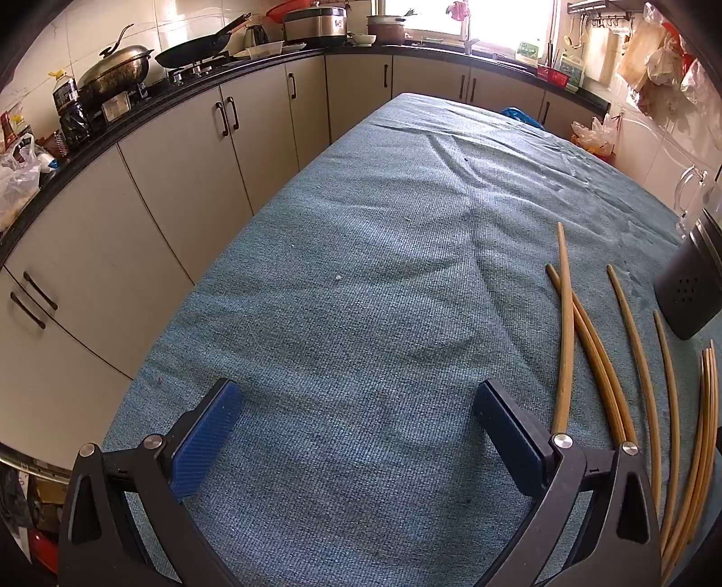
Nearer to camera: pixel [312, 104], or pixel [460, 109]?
pixel [460, 109]
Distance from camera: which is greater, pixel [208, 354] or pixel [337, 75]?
pixel [337, 75]
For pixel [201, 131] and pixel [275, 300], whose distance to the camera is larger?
pixel [201, 131]
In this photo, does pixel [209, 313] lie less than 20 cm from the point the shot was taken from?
Yes.
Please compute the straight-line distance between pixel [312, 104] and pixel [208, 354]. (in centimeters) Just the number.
142.6
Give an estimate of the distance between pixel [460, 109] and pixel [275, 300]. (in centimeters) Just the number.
44.0
